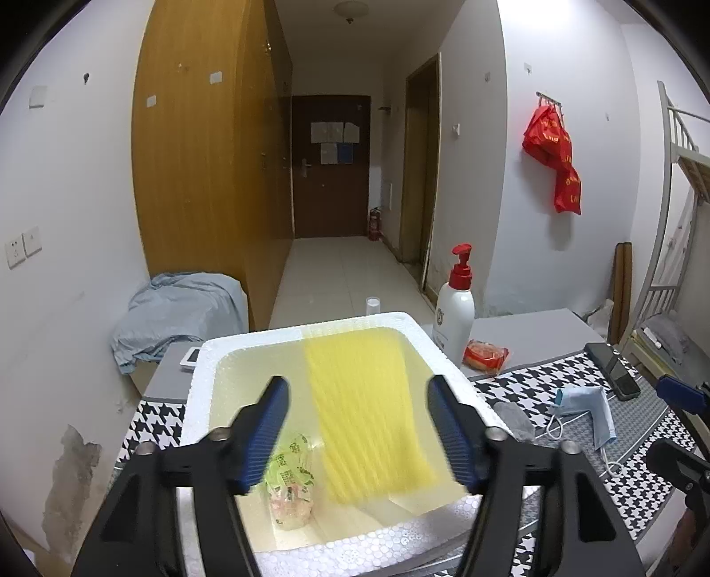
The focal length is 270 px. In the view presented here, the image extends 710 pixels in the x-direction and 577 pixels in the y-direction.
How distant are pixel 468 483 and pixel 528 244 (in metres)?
1.570

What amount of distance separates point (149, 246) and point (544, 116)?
84.06 inches

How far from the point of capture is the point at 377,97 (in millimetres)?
2838

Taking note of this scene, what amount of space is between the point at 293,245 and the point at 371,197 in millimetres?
1266

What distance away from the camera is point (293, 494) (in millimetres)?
183

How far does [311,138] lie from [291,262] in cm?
173.0

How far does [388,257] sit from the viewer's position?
9.988 ft

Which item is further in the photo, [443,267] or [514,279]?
[443,267]

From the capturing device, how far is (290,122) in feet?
9.503

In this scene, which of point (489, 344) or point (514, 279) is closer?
point (489, 344)

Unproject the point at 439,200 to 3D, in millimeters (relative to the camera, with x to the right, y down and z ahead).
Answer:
(607, -793, 1832)

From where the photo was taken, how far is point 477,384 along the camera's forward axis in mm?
367

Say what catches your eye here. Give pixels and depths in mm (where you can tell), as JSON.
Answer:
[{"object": "grey cloth", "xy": [513, 417], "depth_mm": 272}, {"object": "green-printed soft packet", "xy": [293, 484], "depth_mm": 191}, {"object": "blue-grey garment", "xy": [178, 311], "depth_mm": 970}, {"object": "blue face mask", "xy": [601, 411]}, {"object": "yellow sponge", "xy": [368, 413]}, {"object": "white foam box", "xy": [202, 369], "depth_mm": 165}]

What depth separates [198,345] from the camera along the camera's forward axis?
0.428m

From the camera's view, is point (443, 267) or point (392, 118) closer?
point (443, 267)

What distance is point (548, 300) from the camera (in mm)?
1486

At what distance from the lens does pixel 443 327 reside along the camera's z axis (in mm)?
326

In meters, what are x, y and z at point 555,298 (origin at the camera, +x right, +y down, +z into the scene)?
(1.337, -0.068, 1.493)
